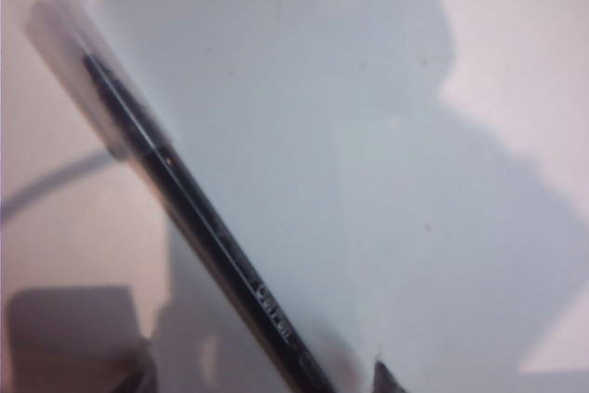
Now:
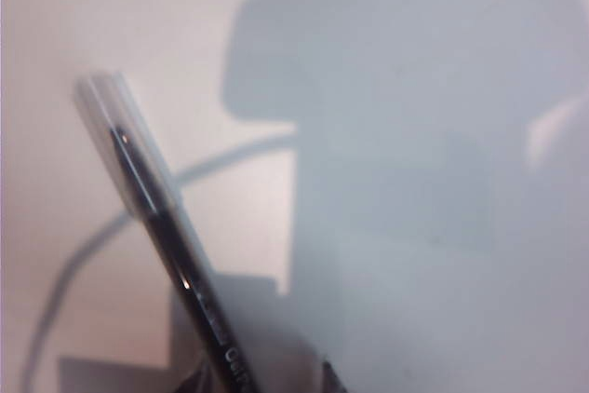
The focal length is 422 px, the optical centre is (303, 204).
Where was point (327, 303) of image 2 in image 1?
[316, 272]
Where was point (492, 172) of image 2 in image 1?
[495, 167]
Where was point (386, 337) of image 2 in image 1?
[367, 311]
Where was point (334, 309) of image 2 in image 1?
[322, 279]
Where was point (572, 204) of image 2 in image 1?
[552, 207]
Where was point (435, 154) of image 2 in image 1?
[451, 140]
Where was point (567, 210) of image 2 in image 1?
[546, 211]
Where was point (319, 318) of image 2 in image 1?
[305, 287]
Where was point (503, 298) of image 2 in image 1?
[479, 284]
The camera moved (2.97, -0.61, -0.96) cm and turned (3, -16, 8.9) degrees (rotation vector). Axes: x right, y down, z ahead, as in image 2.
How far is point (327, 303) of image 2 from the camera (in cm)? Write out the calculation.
Match in image 1: (316, 272)
Lens distortion: small
Without the rotation = (316, 272) rotated by (-3, 16, -8.9) degrees = (452, 287)
Shift in x = 452 − 327 = 125 px
Pixels from centre = 452 − 303 = 149 px
Depth = (focal length × move right − pixels from centre × move ahead) ÷ shift = (422 × 2.97 − 149 × (-0.96)) ÷ 125 = (1253.34 − (-143.04)) ÷ 125 = 1396.38 ÷ 125 = 11.2 cm
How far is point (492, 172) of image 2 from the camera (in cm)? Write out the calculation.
Match in image 1: (495, 167)
Lens distortion: small
Without the rotation = (495, 167) rotated by (-3, 16, -8.9) degrees = (652, 139)
Shift in x = 652 − 492 = 160 px
Pixels from centre = 652 − 303 = 349 px
Depth = (focal length × move right − pixels from centre × move ahead) ÷ shift = (422 × 2.97 − 349 × (-0.96)) ÷ 160 = (1253.34 − (-335.04)) ÷ 160 = 1588.38 ÷ 160 = 9.9 cm
